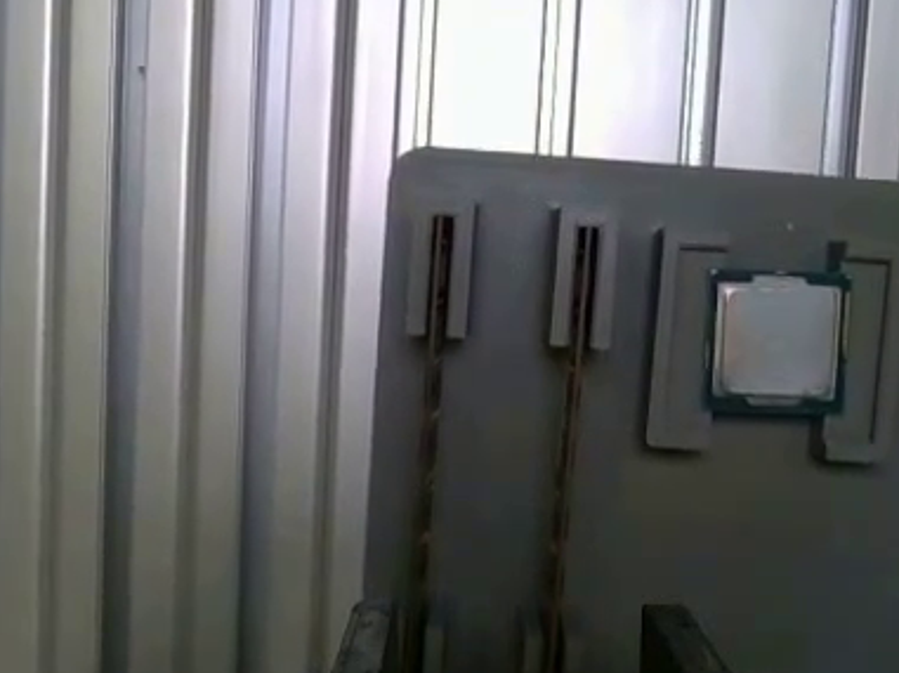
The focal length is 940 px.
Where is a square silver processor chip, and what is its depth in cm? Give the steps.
Position in the image: (775, 355)
Edges: (774, 408), (779, 273)
Span in pixels = √((779 - 774)² + (408 - 273)²) = 135 px
Actual span ≈ 3.5 cm
Distance from the camera = focal length · actual span / span in pixels = 940 · 3.5 / 135 = 24.4 cm
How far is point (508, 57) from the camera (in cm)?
25.2
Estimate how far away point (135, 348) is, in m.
0.259
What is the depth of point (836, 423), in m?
0.243
